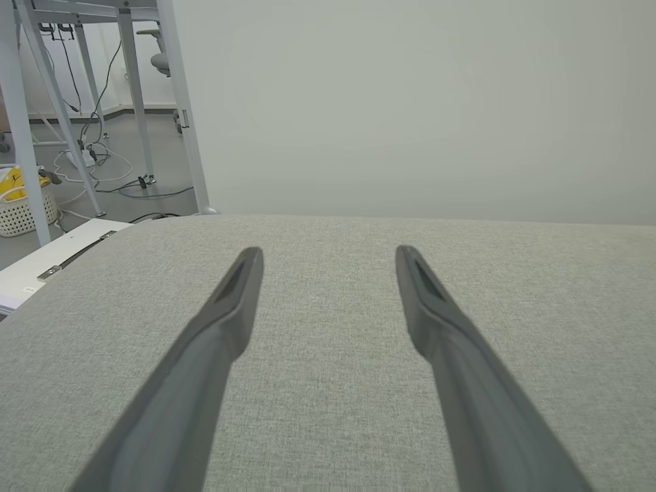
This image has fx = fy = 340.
Given pixel (302, 347) and pixel (55, 226), return the one farther from the camera.
A) pixel (55, 226)
B) pixel (302, 347)
Answer: A
Quick one: pixel (510, 359) nearer the lens than the basket located at (11, 206)?
A) No
B) Yes
Answer: B
Estimate the depth separation of pixel (115, 167) relative to pixel (2, 286).
A) 45.6 inches
B) 30.2 inches
Answer: A
What depth does the camera see pixel (154, 298) at?
A) 21.4 inches
B) 63.0 inches
C) 36.7 inches
D) 12.4 inches
Answer: D
what is distance of pixel (98, 156) to the camera
A) 40.1 inches
B) 77.3 inches
Answer: B
